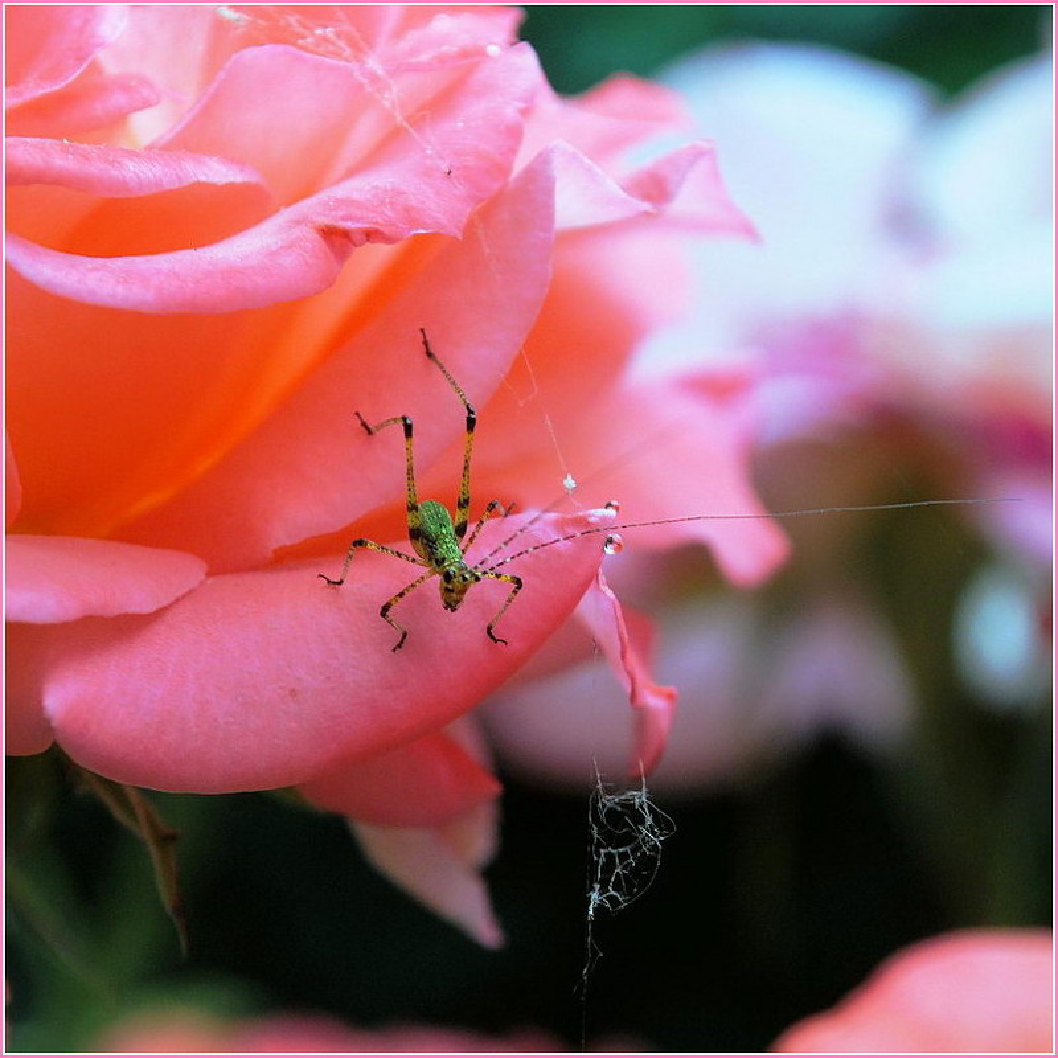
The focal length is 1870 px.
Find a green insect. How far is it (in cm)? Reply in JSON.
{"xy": [448, 529], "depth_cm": 14.1}
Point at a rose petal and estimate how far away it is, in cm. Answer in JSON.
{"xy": [296, 667], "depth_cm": 13.3}
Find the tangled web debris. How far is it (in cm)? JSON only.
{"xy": [620, 857], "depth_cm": 15.8}
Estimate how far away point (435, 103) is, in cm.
14.6
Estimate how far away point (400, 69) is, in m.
0.146
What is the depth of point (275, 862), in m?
0.194
